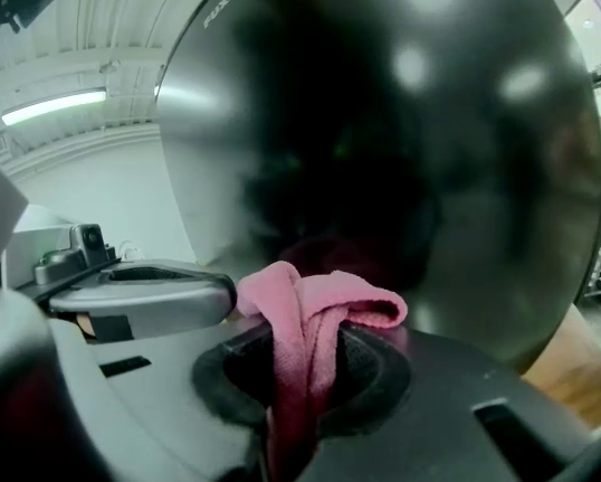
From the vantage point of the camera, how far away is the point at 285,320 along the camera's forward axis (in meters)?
0.086

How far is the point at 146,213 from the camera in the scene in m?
2.174

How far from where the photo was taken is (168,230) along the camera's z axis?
247.2cm

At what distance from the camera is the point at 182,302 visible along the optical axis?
0.073m

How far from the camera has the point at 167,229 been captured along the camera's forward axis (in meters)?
2.459

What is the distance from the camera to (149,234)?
7.302 ft

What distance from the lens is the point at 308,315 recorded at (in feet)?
0.300

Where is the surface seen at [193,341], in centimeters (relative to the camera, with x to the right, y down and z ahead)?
(-4.8, 4.7, 6.5)

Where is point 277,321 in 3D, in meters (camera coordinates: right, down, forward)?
(-0.012, 0.043, 0.086)

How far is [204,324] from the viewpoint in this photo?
8.4 centimetres

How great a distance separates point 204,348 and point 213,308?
0.027 metres

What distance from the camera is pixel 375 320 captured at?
0.310ft

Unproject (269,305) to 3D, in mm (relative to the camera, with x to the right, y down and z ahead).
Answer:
(-17, 37, 92)
